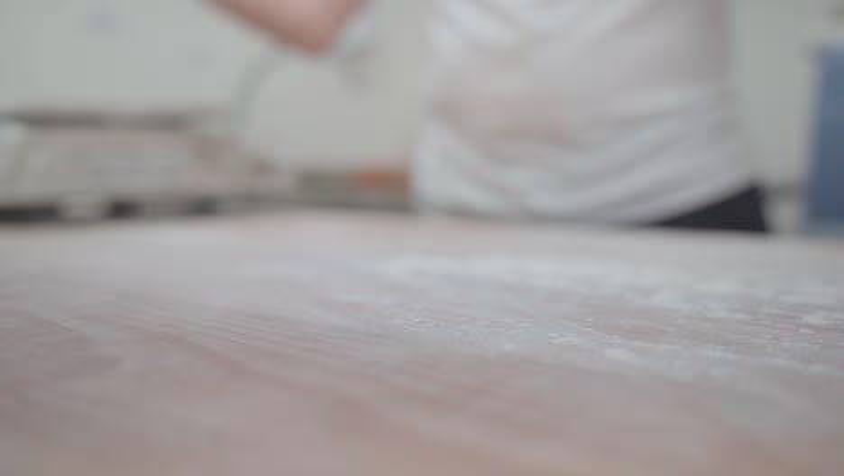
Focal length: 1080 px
1. I'd like the distance from the camera to the dark trousers. Answer in m. Roughly is fine. Reply in plain English.
The dark trousers sits about 1.2m away.
2. From where this photo was taken, how far away is the spot at 585,92, in m? Roughly is fine. Reply in plain English.
The depth is 1.3m.
3. I need to know if the spot at 53,42 is closer than 4m to the camera. Reply YES or NO.
YES
